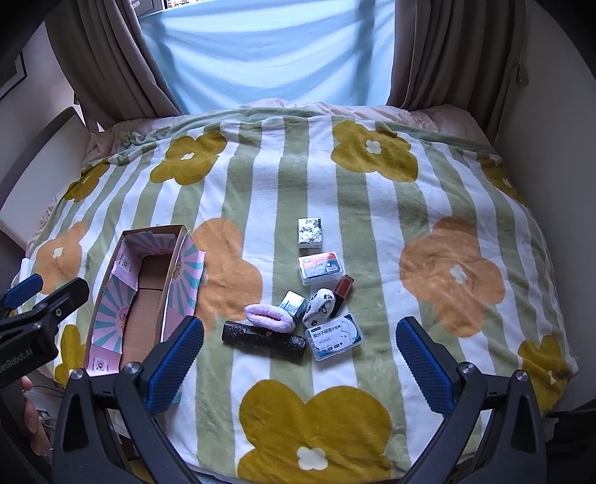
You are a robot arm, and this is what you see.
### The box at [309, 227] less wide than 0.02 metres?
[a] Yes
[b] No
b

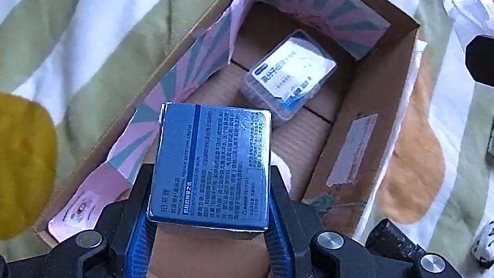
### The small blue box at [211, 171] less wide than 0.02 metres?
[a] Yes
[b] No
b

